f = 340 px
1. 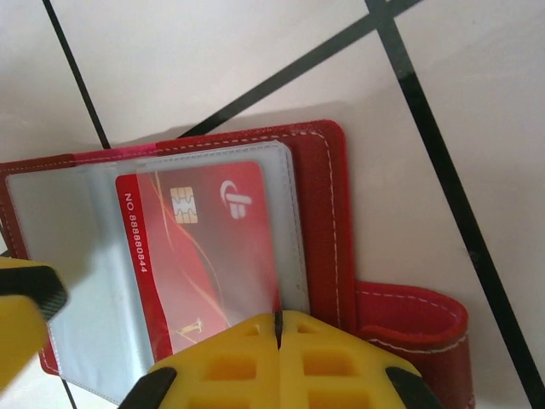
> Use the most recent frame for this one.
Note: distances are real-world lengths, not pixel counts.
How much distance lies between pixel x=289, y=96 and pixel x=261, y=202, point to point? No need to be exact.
approx. 3 centimeters
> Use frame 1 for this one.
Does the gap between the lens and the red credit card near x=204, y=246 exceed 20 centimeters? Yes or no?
no
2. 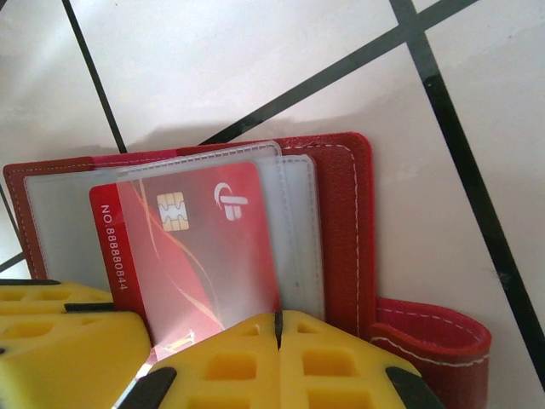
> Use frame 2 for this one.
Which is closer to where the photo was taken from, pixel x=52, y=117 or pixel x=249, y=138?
pixel x=249, y=138
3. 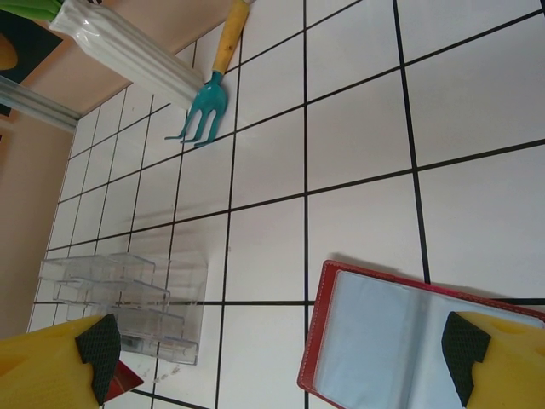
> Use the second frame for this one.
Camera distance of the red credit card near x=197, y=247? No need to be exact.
approx. 10 centimeters
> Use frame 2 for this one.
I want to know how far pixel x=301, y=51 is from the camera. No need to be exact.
approx. 8 centimeters
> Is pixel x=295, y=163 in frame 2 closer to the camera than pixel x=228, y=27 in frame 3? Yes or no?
yes
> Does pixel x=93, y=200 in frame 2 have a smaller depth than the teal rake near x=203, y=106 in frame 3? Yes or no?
yes
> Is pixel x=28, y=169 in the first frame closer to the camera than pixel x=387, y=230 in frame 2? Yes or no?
no
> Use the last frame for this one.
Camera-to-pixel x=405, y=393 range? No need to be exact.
approx. 22 centimeters
